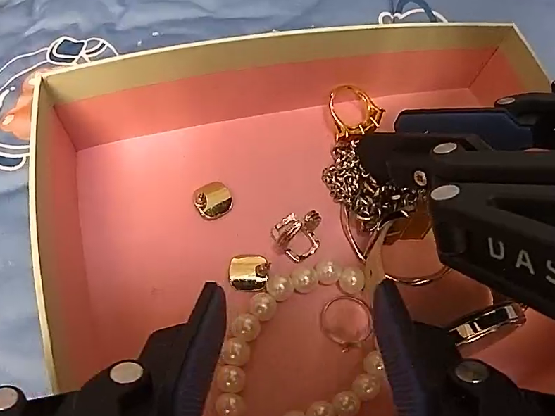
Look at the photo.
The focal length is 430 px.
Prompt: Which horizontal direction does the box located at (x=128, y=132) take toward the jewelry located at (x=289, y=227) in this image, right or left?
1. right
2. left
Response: 1. right

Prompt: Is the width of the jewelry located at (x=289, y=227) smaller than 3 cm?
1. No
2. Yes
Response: 2. Yes

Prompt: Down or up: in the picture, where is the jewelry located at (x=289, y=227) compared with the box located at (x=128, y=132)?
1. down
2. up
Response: 1. down

